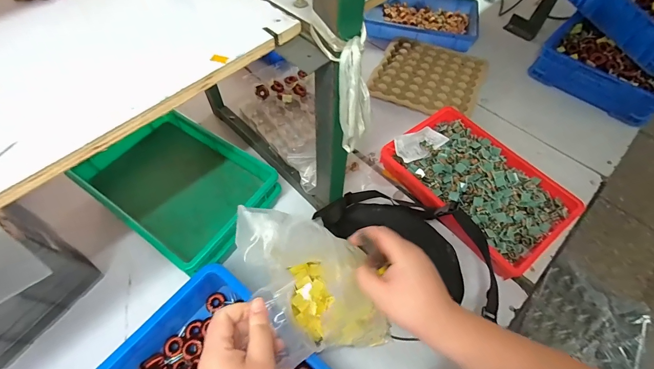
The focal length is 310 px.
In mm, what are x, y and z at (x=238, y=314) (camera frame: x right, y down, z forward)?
(-89, 130, 311)

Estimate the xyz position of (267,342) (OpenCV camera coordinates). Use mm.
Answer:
(-57, 152, 300)

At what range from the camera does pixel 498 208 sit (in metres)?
0.65

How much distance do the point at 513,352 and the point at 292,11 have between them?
0.44m

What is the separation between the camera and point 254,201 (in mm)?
609

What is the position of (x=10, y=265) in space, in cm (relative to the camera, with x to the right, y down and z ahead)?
(-24.2, 6.2, 23.6)

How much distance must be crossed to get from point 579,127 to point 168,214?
1.23 m

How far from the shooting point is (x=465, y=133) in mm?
775

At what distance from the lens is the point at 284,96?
0.85m

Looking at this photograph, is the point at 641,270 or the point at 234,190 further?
the point at 641,270

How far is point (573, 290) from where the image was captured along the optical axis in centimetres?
86.7

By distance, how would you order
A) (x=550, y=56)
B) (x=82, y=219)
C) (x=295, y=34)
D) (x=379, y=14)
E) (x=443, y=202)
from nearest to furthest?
(x=295, y=34) < (x=443, y=202) < (x=82, y=219) < (x=550, y=56) < (x=379, y=14)

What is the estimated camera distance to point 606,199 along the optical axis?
1.73m

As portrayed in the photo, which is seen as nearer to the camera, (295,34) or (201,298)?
(295,34)

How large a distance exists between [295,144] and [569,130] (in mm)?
941

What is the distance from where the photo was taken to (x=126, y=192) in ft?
2.17

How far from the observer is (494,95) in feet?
3.97

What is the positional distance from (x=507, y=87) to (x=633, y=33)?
0.38 meters

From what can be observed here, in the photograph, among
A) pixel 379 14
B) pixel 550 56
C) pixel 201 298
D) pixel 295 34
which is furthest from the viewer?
pixel 379 14

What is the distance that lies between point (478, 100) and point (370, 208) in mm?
544

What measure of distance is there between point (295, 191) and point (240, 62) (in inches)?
16.86

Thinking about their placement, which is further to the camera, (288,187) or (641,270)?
(641,270)

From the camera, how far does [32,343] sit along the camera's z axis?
549 millimetres
